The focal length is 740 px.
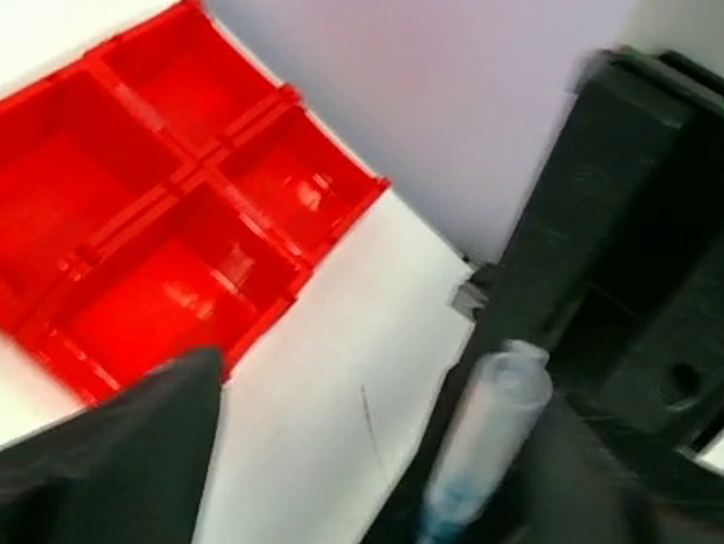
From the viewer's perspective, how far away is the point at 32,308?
1.595ft

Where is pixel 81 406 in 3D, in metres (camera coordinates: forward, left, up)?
(0.523, 0.197, -0.094)

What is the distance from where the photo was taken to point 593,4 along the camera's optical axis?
63.4 cm

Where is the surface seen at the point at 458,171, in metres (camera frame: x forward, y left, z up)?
(0.798, -0.105, 0.108)

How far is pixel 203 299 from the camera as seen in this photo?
0.61 m

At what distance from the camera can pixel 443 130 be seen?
77.7 cm

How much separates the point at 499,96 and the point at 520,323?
0.61 metres

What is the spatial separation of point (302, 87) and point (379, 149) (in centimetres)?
10.9

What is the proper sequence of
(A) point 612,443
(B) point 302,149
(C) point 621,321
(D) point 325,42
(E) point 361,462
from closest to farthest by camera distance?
1. (A) point 612,443
2. (C) point 621,321
3. (E) point 361,462
4. (B) point 302,149
5. (D) point 325,42

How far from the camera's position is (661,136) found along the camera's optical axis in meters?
0.14

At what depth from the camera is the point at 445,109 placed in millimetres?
761

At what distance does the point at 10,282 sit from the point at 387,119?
42.2cm

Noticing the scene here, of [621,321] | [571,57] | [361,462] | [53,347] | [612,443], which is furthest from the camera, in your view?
[571,57]

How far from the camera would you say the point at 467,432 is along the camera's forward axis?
0.13 metres

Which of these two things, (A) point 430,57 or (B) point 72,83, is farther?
(A) point 430,57

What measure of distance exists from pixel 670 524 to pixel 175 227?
56.0 cm

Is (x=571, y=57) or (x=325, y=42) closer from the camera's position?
(x=571, y=57)

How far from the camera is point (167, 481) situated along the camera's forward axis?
0.12 m

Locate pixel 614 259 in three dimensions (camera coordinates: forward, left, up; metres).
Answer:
(0.156, -0.054, 0.003)

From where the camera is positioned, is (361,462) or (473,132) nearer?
(361,462)

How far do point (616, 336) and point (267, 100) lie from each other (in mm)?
528

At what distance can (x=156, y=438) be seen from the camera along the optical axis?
113mm

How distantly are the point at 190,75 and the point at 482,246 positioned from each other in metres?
0.36
